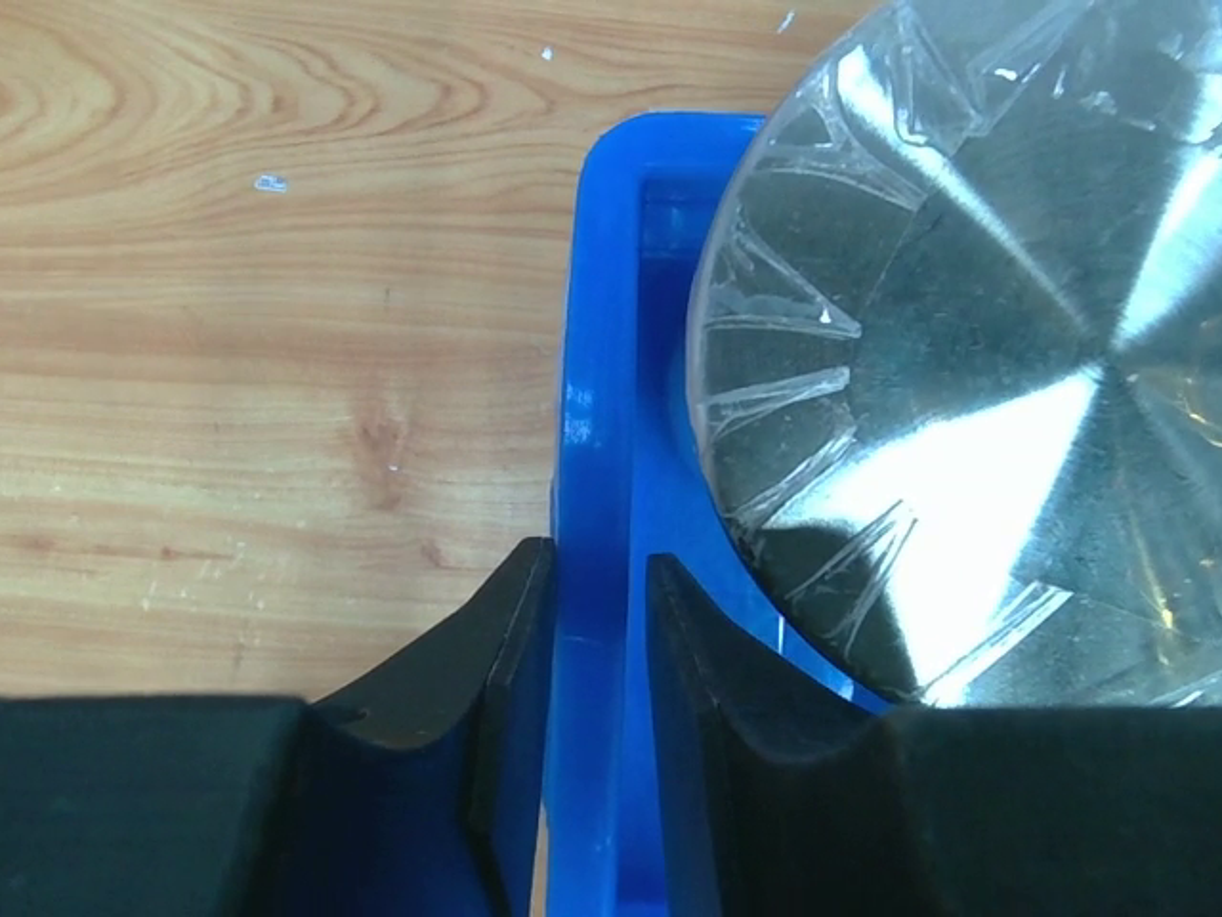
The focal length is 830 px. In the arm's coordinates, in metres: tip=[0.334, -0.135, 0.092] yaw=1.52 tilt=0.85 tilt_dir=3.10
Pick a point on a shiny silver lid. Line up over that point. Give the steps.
Shiny silver lid: pixel (1045, 306)
Where the gripper would land: (598, 569)
Error right in the picture ≈ 0.055 m
Error up in the picture ≈ 0.040 m
Picture right, in the arm's axes = (cos(yaw), sin(yaw)) = (cos(1.52), sin(1.52)) = (0.051, 0.999)
Picture up, in the arm's axes = (-sin(yaw), cos(yaw)) = (-0.999, 0.051)
Move = error right · picture right + error up · picture up = 0.055 · (0.051, 0.999) + 0.040 · (-0.999, 0.051) = (-0.037, 0.057) m
New position = tip + move = (0.334, -0.135) + (-0.037, 0.057) = (0.297, -0.078) m
Length of the move = √((-0.037)² + 0.057²) = 0.068 m
Lined up before moving (within 0.02 m)? 0.068 ≥ 0.02, so no
